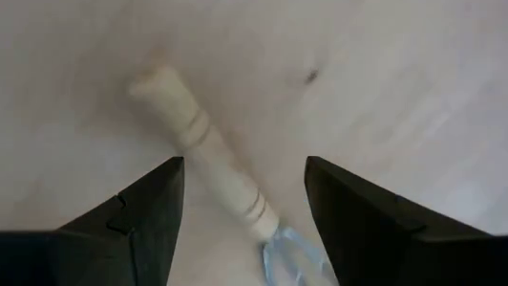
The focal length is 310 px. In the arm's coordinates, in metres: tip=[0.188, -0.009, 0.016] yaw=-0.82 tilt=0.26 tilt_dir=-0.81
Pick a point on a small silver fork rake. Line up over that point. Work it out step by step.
Small silver fork rake: at (207, 158)
Going straight down, the gripper lands at: (220, 135)
Gap right in the image ~ -0.006 m
Gap up in the image ~ -0.011 m
Image right, in the arm's axes = (cos(yaw), sin(yaw)) = (cos(-0.82), sin(-0.82)) = (0.682, -0.731)
Image up, in the arm's axes = (-sin(yaw), cos(yaw)) = (0.731, 0.682)
Move = gap right * image right + gap up * image up = -0.006 * (0.682, -0.731) + (-0.011) * (0.731, 0.682) = (-0.012, -0.003) m
Target = tip + move = (0.188, -0.009) + (-0.012, -0.003) = (0.176, -0.012) m
Length of the move = sqrt((-0.012)**2 + (-0.003)**2) = 0.012 m
Lined up before moving (within 0.02 m)? 0.012 < 0.02, so yes
